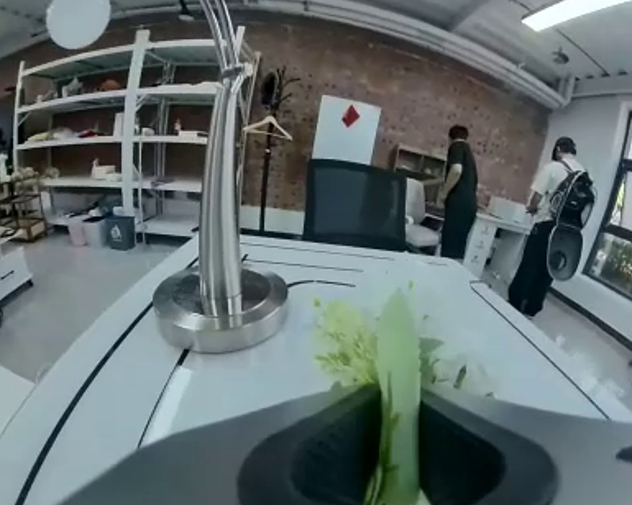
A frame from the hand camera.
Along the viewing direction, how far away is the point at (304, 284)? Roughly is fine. About 0.4 metres.
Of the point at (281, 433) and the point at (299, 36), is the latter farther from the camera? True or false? true
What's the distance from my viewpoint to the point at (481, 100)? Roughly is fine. 2.3 metres, roughly.
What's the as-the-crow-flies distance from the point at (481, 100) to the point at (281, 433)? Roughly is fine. Around 3.5 metres.
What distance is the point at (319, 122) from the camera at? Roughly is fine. Depth: 2.0 metres.
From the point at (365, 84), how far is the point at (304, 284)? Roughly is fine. It's about 2.8 metres.
